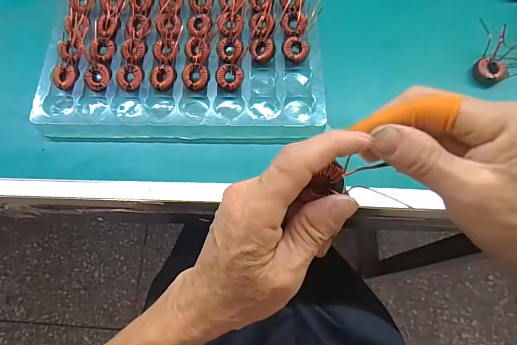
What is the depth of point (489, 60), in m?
0.35
